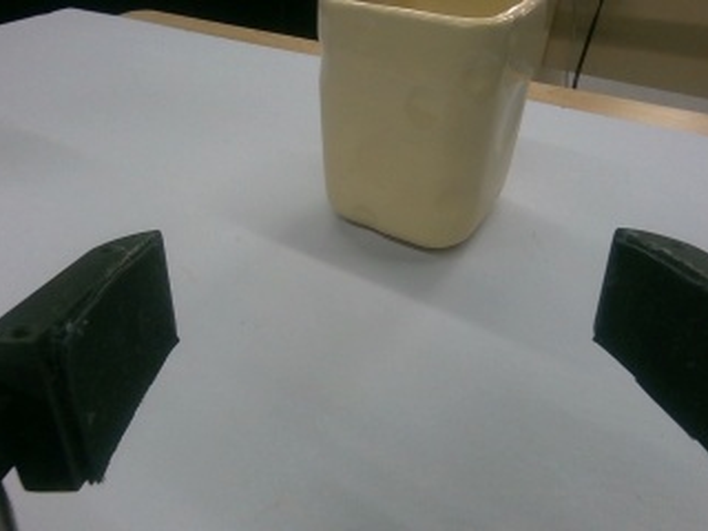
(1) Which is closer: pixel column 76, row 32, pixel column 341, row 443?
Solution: Pixel column 341, row 443
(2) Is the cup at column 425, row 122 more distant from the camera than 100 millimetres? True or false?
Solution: True
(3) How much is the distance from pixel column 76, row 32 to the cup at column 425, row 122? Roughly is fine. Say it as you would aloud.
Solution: Five hundred ten millimetres
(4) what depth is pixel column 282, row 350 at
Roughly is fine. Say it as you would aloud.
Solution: One hundred ninety-nine millimetres
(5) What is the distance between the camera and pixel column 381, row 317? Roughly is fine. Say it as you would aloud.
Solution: Two hundred thirteen millimetres
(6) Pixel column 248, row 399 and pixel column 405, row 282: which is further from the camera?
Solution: Pixel column 405, row 282
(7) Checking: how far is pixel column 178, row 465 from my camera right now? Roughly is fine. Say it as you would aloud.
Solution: One hundred sixty-two millimetres
